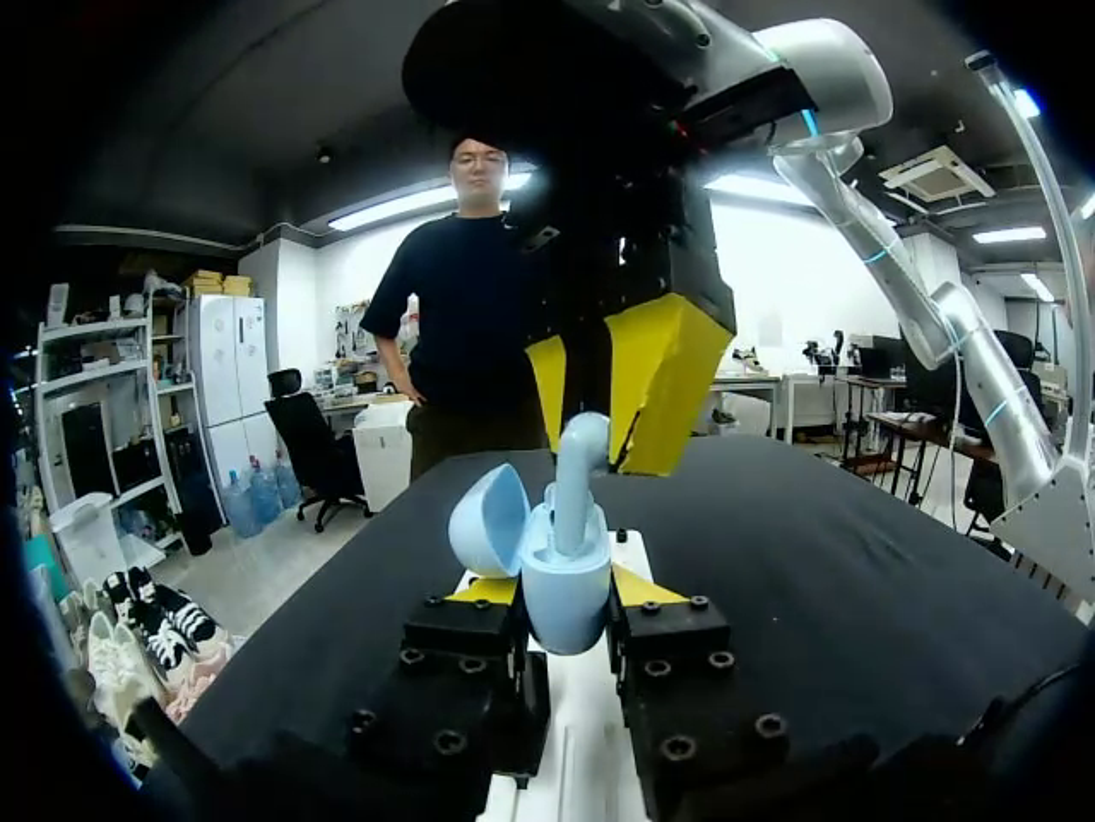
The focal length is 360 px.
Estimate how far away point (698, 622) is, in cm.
6.7
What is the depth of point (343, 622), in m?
0.22
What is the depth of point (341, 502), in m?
2.38
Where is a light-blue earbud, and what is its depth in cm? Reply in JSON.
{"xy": [582, 459], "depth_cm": 8.0}
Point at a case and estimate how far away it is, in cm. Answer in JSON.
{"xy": [565, 591], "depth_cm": 8.1}
